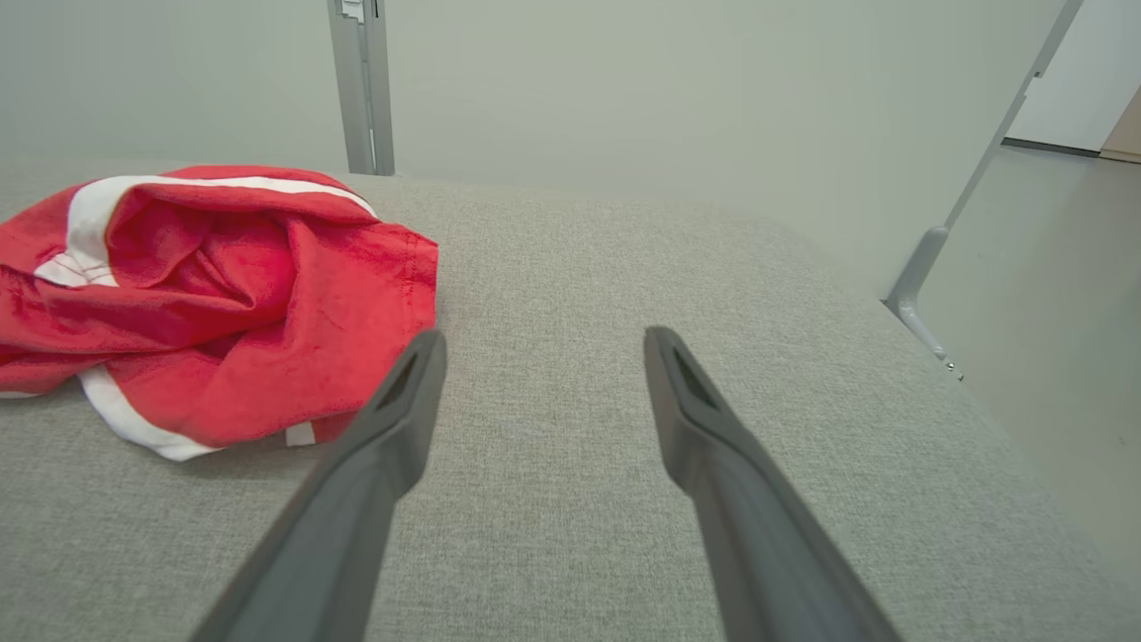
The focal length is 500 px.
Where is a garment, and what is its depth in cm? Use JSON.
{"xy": [214, 288], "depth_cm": 23.5}
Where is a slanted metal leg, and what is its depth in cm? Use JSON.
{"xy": [901, 296], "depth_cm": 93.8}
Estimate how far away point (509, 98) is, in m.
0.75
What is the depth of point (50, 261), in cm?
22.3
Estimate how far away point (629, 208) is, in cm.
47.4
